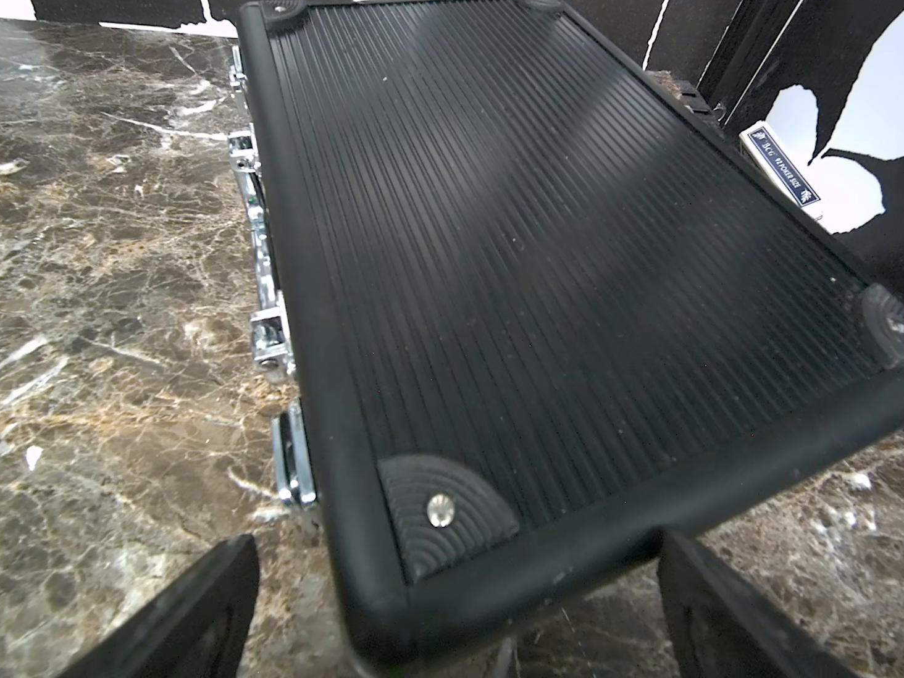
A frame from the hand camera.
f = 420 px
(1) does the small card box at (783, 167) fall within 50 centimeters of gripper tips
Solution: Yes.
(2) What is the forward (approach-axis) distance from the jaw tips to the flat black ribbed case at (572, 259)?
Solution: Looks like 7.5 centimeters.
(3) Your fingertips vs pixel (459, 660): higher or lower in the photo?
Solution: The fingertips are higher in the photo.
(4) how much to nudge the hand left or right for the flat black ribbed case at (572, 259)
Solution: Probably 4.0 centimeters right.
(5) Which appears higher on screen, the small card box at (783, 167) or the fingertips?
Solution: The small card box at (783, 167) is higher in the image.
